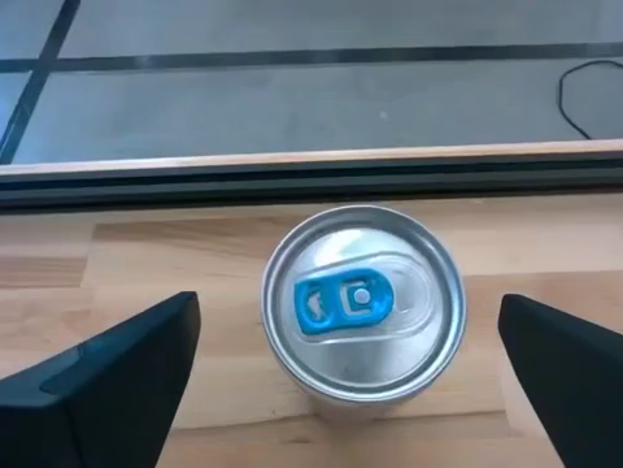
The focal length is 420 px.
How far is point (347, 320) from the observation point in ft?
0.352

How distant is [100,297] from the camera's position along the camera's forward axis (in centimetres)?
26.0

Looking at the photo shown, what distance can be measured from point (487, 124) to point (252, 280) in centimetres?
133.6

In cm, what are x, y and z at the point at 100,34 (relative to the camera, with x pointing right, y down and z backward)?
(-85.1, -80.4, -168.9)

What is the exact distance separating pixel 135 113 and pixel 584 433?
1.612 meters

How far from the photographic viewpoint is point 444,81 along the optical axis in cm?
148.3

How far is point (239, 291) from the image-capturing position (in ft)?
0.845

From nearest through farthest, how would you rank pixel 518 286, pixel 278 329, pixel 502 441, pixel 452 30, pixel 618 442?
pixel 618 442 → pixel 278 329 → pixel 502 441 → pixel 518 286 → pixel 452 30

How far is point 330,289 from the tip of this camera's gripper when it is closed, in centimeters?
0.8

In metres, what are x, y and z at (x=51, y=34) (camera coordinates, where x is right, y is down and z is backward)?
(-1.063, -0.814, -1.708)

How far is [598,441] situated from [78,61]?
6.347 ft

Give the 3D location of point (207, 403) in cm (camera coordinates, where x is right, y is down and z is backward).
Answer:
(-5.7, 9.2, -22.8)

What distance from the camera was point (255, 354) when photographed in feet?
0.785

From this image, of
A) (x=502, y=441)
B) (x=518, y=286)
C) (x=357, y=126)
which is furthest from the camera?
(x=357, y=126)

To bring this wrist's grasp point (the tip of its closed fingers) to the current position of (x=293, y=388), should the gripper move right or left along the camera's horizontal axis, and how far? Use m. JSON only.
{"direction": "left", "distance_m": 0.020}

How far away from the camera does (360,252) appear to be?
0.387 ft

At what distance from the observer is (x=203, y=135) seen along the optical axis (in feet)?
4.611

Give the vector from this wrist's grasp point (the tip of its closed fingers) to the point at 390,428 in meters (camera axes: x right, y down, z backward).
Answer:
(0.031, 0.082, -0.109)

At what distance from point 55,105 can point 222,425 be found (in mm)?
1661

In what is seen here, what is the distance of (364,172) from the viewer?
285 mm

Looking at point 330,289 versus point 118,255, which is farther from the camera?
point 118,255

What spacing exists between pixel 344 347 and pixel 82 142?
157.0 cm

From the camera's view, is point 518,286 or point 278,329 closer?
point 278,329

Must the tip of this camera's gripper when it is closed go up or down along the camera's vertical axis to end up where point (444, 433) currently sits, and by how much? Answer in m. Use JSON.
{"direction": "down", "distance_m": 0.083}

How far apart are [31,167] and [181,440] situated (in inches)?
8.57

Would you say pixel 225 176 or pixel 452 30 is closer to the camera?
pixel 225 176

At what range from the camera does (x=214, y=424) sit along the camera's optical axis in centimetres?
22.3
